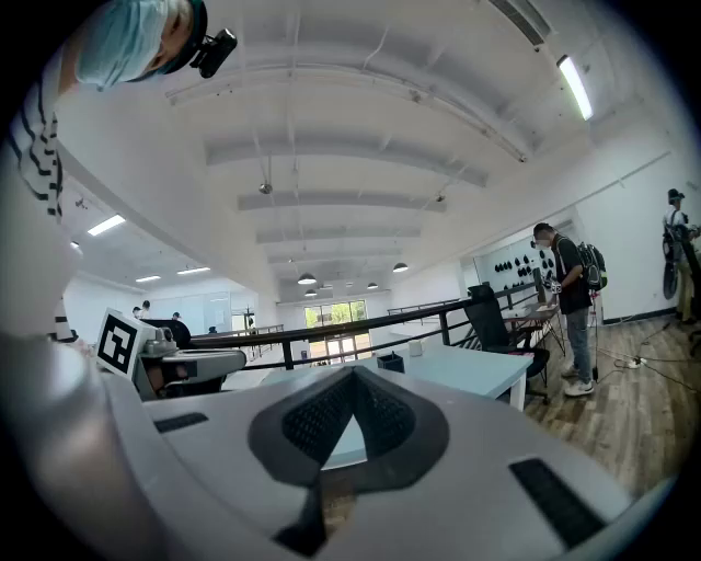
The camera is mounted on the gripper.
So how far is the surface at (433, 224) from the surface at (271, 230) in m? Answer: 5.53 meters.
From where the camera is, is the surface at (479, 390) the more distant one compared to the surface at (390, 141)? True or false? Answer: False.
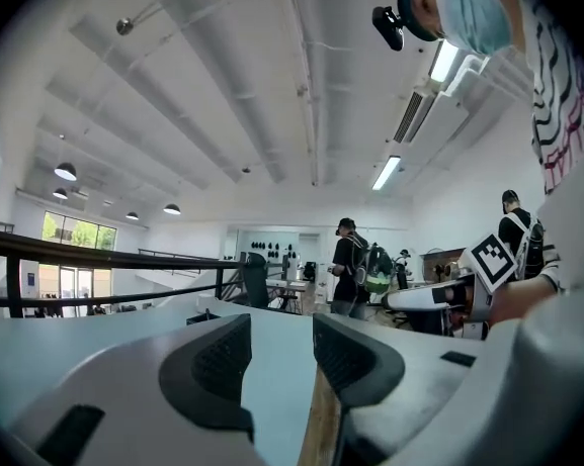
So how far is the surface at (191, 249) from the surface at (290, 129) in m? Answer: 5.33 meters.
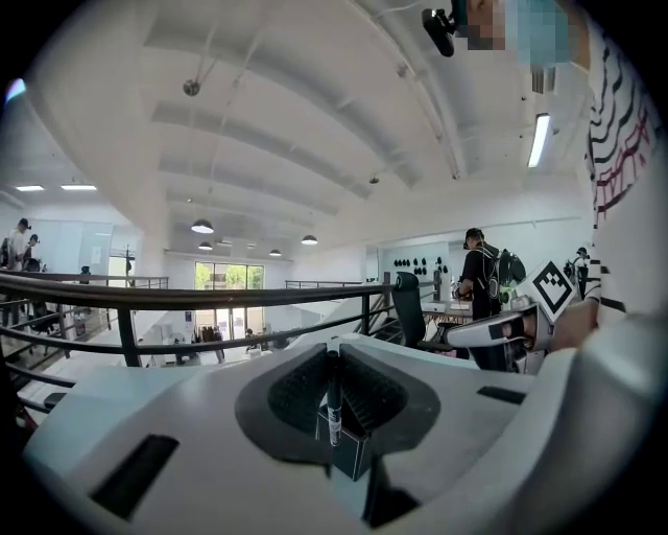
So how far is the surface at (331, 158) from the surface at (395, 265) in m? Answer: 4.71 meters.
